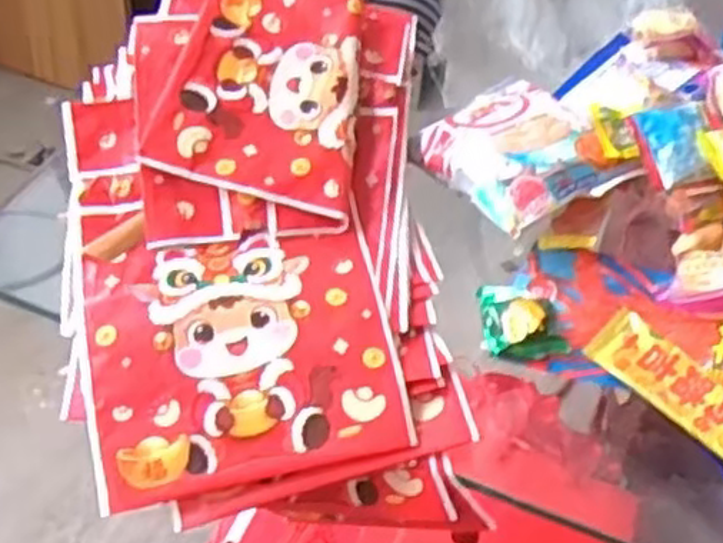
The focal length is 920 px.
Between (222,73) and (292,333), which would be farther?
(222,73)

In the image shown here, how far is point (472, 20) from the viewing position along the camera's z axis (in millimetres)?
1134

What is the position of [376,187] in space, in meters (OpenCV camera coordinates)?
(0.008, -0.046, 0.502)

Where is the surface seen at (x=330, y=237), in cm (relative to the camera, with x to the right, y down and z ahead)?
(-1.6, -1.8, 48.5)

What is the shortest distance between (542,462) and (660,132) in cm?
37.8

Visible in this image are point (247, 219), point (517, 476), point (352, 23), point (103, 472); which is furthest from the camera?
point (517, 476)

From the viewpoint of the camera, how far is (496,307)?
18.32 inches

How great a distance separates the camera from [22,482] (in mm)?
947

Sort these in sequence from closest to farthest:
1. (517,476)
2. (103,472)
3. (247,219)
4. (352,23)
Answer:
(103,472), (247,219), (352,23), (517,476)

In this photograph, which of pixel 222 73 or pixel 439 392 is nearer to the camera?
pixel 439 392

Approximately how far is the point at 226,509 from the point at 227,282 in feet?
0.363

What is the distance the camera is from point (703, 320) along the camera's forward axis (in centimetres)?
45.9

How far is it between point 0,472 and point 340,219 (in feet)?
2.062

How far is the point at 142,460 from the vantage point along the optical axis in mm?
424

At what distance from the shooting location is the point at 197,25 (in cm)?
52.2

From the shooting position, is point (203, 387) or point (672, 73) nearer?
point (203, 387)

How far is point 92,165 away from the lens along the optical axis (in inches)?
19.50

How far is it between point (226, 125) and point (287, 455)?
182 mm

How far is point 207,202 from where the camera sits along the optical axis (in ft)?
1.588

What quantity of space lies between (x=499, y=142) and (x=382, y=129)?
0.066 metres

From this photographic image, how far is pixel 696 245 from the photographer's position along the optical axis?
1.632 ft

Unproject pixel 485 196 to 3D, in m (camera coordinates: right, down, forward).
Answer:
(0.067, -0.041, 0.495)

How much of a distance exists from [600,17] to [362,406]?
75.3cm
